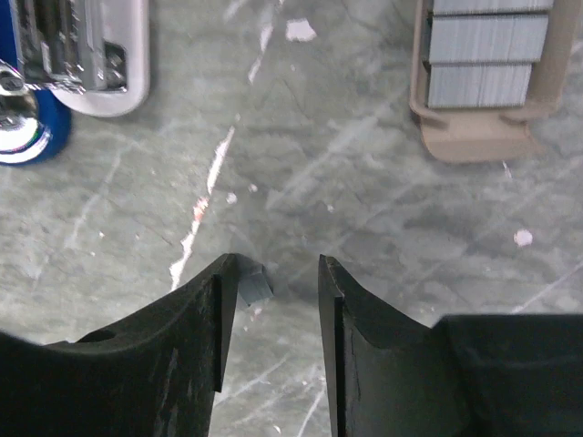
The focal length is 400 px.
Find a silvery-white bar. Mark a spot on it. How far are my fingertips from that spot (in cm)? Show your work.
Where the fingertips would meet: at (277, 266), depth ≈ 14.9 cm
Silvery-white bar: at (466, 86), depth ≈ 12.2 cm
Forward = object depth - fingertip depth = 12.2 - 14.9 = -2.7 cm
Right of the fingertips ≈ 6.0 cm
Down from the fingertips ≈ -5.9 cm
Straight-line distance = √(forward² + right² + down²) = √((-2.7)² + 6.0² + (-5.9)²) = 8.8 cm
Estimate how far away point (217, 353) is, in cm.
11.5
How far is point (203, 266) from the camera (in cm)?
15.5
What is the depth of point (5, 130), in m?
0.123
